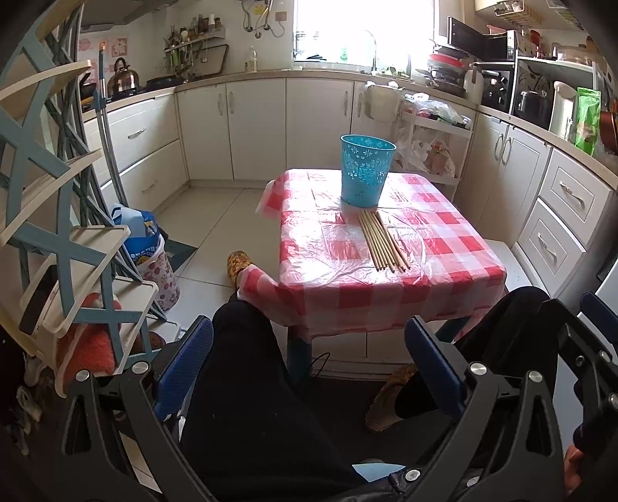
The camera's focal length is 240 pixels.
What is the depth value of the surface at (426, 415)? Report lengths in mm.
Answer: 527
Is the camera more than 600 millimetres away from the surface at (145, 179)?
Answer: Yes.
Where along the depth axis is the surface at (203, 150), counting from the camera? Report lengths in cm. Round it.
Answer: 140
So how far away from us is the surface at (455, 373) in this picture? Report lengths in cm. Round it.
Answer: 6
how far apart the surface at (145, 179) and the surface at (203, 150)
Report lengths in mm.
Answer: 466
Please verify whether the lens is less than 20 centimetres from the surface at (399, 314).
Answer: No.
